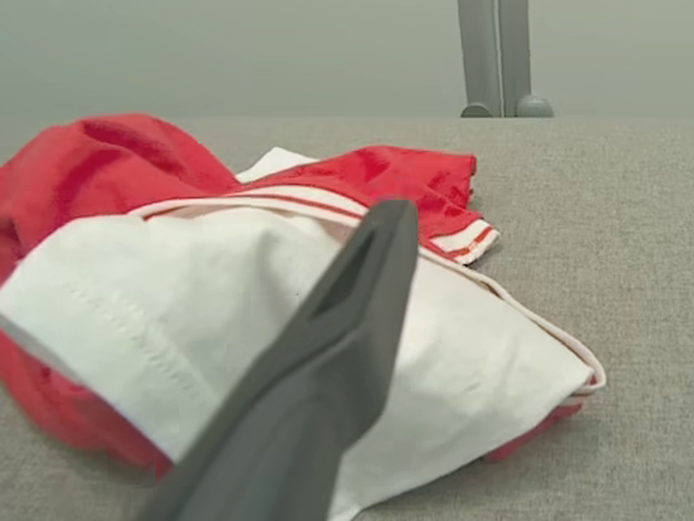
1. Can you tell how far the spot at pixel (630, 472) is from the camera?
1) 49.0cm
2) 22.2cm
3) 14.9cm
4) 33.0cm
2)
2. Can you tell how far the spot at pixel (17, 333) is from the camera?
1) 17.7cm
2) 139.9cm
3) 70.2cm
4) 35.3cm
1)
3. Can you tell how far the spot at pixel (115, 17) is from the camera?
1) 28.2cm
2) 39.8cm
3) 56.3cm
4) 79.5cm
4)
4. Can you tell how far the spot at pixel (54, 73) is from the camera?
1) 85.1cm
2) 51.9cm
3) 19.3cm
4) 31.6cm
1)
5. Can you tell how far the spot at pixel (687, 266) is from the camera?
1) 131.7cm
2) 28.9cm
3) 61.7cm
2)
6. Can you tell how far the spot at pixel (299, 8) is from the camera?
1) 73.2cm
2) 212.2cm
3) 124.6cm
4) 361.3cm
1)
